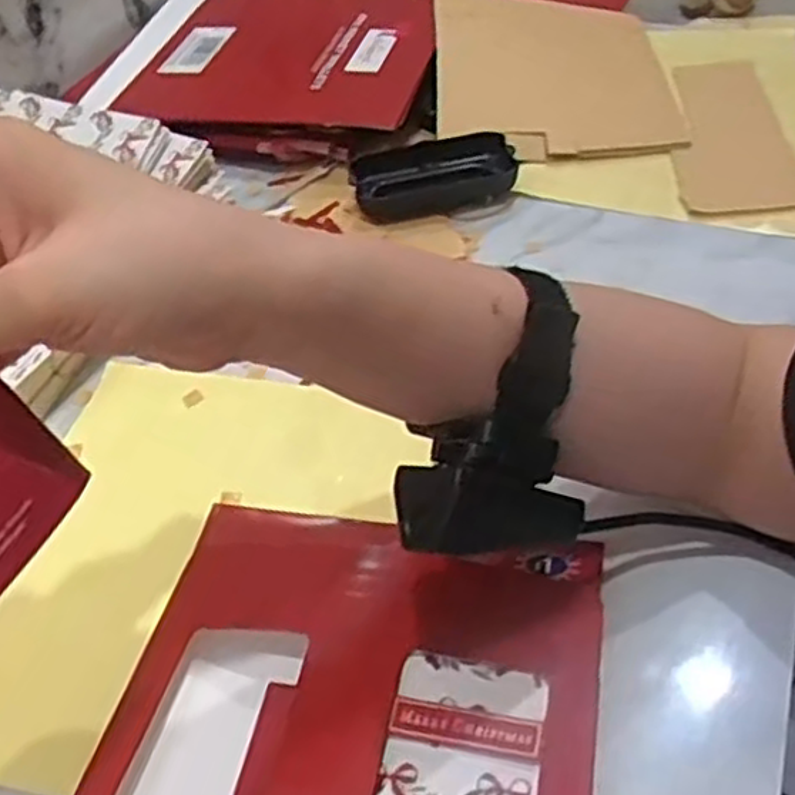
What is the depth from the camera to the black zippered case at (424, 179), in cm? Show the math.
Edge pixels: (354, 192), (519, 165)
Actual size across the line of sight ≈ 11.5 cm
Size in the image = √((519 − 354)² + (192 − 165)²) = 167 px
Focal length ≈ 910 px
Depth = focal length × actual size / size in the image = 910 × 11.5 / 167 = 62.7 cm
